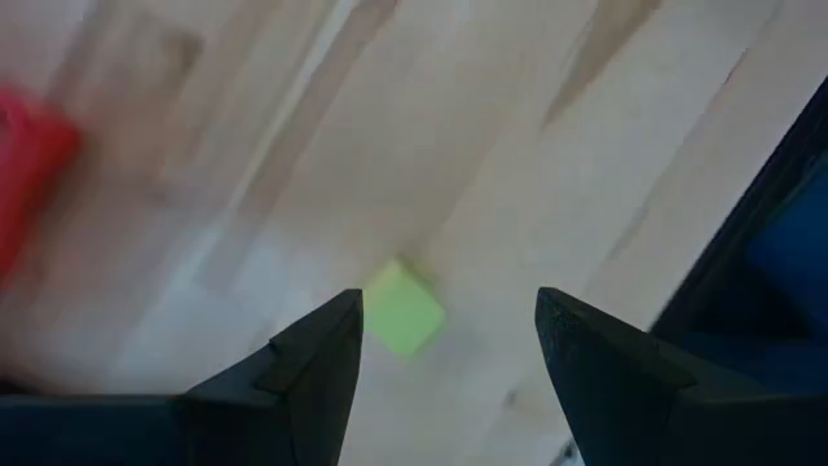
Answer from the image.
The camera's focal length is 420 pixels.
Is the green cube's width bigger than 6.2 cm? Write 1 for yes and 0 for no.
Answer: 0
